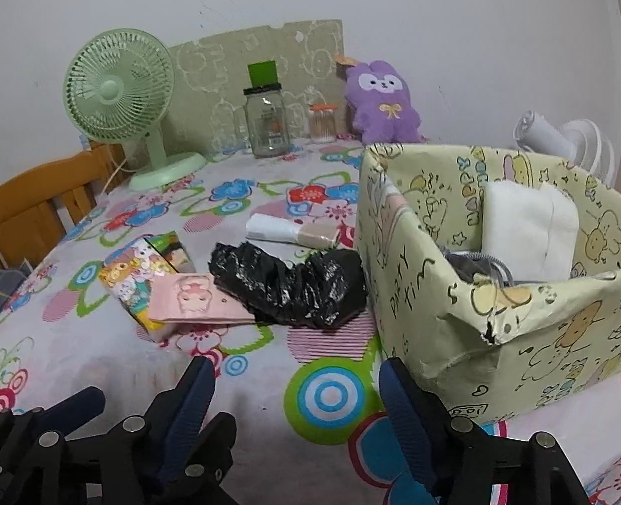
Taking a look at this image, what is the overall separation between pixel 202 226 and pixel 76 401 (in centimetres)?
26.0

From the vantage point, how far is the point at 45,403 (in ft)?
0.494

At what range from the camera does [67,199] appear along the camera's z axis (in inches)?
26.32

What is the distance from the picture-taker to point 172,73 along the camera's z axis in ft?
1.398

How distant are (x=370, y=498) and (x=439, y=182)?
0.204 m

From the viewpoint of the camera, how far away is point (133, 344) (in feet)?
0.667

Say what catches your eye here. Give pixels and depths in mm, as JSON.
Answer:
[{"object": "black bag", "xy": [293, 286], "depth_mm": 200}, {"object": "white roll", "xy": [278, 231], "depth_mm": 295}, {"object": "yellow-green paper box", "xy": [523, 341], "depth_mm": 75}, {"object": "white folded cloth", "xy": [528, 226], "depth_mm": 186}]

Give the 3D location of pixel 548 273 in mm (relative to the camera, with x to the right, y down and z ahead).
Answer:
(188, 10, 191)

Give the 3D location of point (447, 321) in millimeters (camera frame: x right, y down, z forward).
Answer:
(40, 19, 81)

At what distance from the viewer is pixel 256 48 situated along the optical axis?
578 millimetres

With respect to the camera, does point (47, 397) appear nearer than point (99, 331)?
Yes

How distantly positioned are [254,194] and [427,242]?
35.4 centimetres

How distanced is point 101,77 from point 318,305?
0.516 m

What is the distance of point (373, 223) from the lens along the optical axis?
0.524 ft

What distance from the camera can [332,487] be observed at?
11.5 cm

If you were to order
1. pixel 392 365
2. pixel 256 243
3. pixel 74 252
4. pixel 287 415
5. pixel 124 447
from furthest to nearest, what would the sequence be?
pixel 74 252, pixel 256 243, pixel 287 415, pixel 392 365, pixel 124 447

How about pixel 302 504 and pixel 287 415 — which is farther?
pixel 287 415

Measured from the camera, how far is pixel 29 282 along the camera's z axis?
1.015 feet
